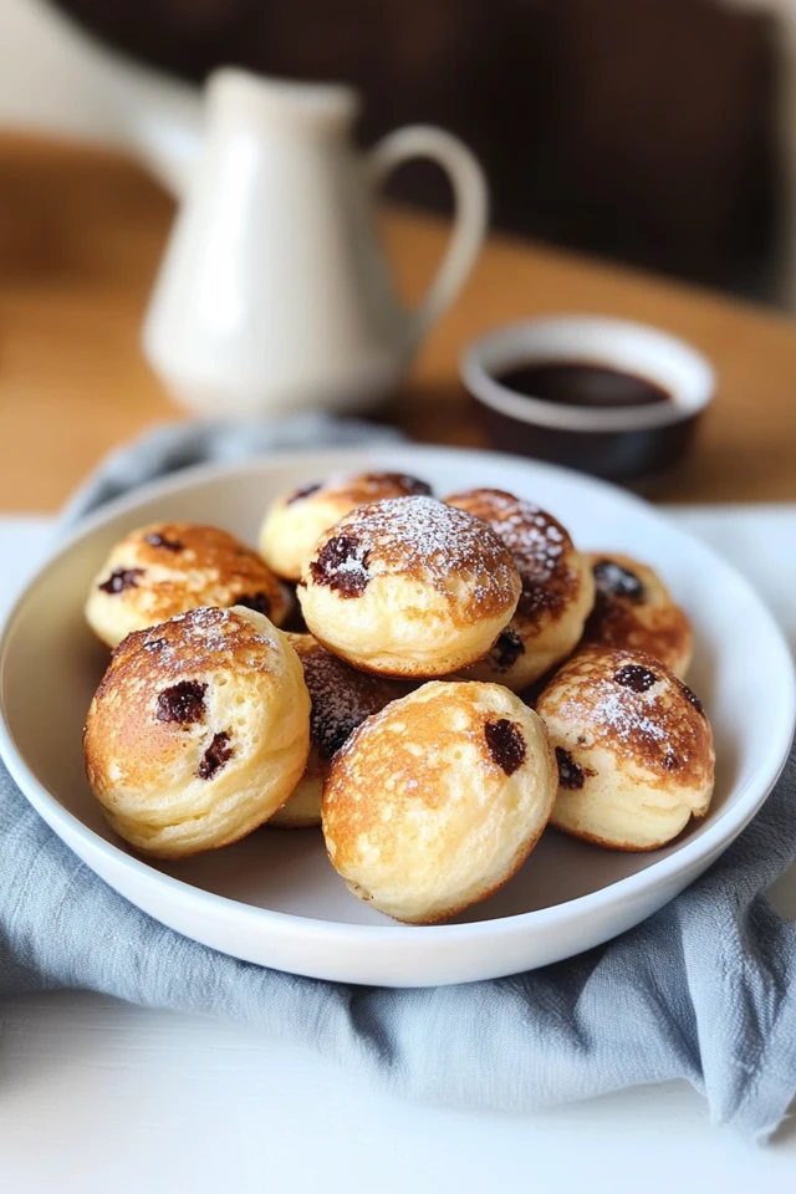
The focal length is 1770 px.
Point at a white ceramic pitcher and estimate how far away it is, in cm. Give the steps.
Location: (294, 256)
Opposite edges: (241, 413), (348, 90)
Size in the image = √((348 - 241)² + (413 - 90)²) = 340 px
Real size ≈ 12.3 cm
Depth = focal length × real size / size in the image = 1770 × 12.3 / 340 = 64.0 cm
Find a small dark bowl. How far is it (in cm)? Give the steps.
Location: (592, 425)
Opposite edges: (463, 376), (702, 411)
Size in the image = √((702 - 463)² + (411 - 376)²) = 242 px
Real size ≈ 8.5 cm
Depth = focal length × real size / size in the image = 1770 × 8.5 / 242 = 62.2 cm
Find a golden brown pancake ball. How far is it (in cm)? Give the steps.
Location: (198, 730)
Opposite edges: (136, 847), (260, 613)
Size in the image = √((260 - 136)² + (847 - 613)²) = 265 px
Real size ≈ 6.3 cm
Depth = focal length × real size / size in the image = 1770 × 6.3 / 265 = 42.1 cm
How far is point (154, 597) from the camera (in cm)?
47.5
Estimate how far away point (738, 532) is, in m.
0.592
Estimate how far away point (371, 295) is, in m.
0.656
